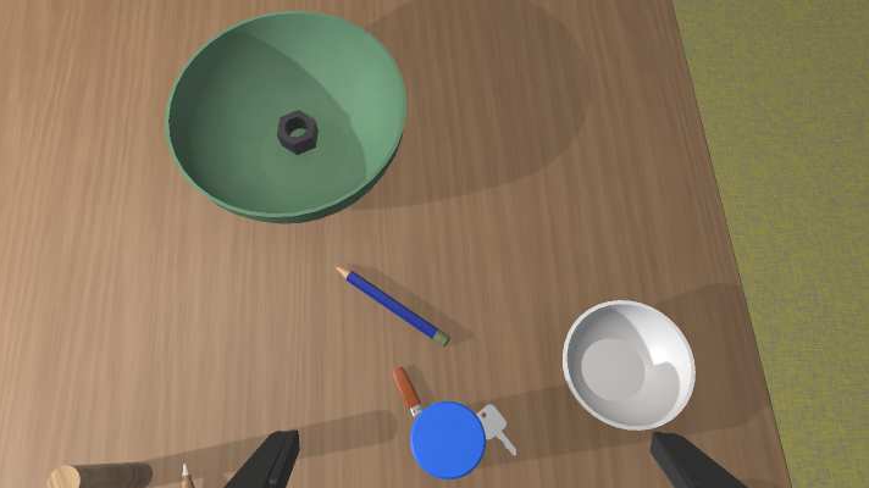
What forward distance along the gripper's pointing direction separates the fingertips from the cylinder @ (97,480) in inches?
=> About 7.3 inches
Is the plug beyond where the jaws end up after a 5 inches advance along their pointing direction? Yes or no?
=> Yes
How far left or right of the fingertips is the bowl @ (629,365) in inches?
=> Right 6.2 inches
my fingertips and the pencil @ (394,306): how far apart in inches?
=> About 12.8 inches
Would you say the cylinder @ (97,480) is left or right of the gripper?
=> Left
